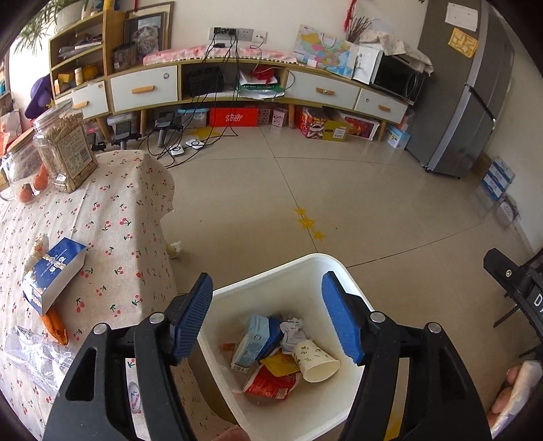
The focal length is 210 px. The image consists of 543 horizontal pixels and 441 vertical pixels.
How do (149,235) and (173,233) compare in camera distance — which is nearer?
(149,235)

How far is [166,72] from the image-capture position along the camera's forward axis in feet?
2.34

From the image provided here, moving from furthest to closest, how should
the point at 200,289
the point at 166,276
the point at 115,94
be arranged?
the point at 115,94, the point at 166,276, the point at 200,289

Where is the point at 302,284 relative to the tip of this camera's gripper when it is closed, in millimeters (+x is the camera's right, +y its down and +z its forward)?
(57, 62, 199)

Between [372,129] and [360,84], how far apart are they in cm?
38.4

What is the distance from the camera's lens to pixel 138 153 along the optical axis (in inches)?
13.16

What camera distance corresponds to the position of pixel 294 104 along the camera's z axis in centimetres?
106.7

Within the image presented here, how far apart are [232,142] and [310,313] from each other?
0.87 m

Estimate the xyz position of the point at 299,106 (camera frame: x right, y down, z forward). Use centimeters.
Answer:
(18.7, -70.4, 109.2)

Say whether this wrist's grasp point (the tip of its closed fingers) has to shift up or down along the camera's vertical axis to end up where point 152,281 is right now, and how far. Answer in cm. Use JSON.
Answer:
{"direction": "down", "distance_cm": 3.9}

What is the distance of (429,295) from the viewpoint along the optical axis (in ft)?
1.85

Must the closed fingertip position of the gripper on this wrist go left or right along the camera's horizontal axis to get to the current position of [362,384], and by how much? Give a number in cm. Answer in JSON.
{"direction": "right", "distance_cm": 2.8}

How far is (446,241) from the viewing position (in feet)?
2.52

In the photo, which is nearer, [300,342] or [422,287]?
[300,342]

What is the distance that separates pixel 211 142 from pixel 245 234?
1.931ft

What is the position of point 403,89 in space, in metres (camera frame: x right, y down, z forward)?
(0.910, -0.905, 0.961)

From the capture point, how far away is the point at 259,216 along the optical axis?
0.69 metres

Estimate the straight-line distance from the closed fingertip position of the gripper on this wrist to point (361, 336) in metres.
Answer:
0.07

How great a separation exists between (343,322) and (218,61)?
1102mm

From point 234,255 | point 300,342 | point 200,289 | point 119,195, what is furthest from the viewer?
point 234,255

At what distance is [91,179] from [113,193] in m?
0.07

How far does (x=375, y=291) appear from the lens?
562 mm

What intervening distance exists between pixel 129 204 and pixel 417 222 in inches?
42.31

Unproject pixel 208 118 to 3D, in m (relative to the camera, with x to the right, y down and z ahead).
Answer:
(-0.335, -0.597, 1.042)

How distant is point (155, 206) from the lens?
43.2 cm

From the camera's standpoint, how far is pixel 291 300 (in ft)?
1.25

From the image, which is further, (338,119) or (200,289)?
(338,119)
